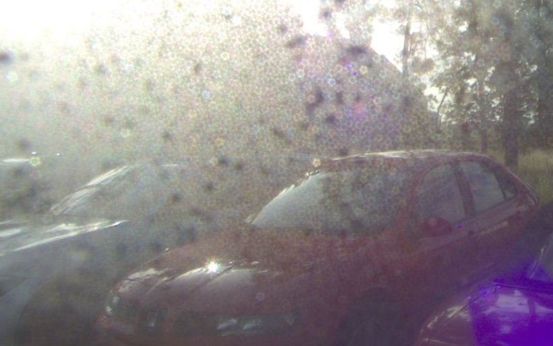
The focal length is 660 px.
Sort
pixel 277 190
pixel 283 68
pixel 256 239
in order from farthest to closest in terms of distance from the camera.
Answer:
pixel 283 68 > pixel 277 190 > pixel 256 239

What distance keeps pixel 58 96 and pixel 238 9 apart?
25.5m

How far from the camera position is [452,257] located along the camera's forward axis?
4.51 metres

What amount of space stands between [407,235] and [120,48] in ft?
30.6

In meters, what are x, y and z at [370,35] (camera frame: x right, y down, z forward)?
(2.10, -2.97, 14.72)

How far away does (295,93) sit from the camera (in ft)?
47.7

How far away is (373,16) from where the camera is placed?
14526 mm

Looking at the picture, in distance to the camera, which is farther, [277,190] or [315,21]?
[315,21]

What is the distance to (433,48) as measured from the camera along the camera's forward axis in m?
57.4

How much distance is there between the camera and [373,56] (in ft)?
48.6

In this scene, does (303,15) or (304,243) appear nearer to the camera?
(304,243)

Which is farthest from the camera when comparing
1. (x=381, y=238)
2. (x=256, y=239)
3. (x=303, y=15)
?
(x=303, y=15)

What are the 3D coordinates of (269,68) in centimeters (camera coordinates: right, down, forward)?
(-11, -196, 1315)

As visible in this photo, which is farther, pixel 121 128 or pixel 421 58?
pixel 121 128

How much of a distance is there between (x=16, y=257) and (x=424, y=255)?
9.12ft

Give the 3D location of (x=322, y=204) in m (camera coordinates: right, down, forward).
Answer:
(0.42, 0.26, 5.91)

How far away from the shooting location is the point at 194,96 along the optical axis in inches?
504

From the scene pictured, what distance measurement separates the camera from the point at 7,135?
6103 centimetres

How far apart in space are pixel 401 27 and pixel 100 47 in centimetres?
4918

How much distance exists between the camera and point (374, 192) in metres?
5.65

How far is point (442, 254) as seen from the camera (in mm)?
4407

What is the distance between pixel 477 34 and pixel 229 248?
1920 inches

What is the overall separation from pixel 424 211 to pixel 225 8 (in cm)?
865
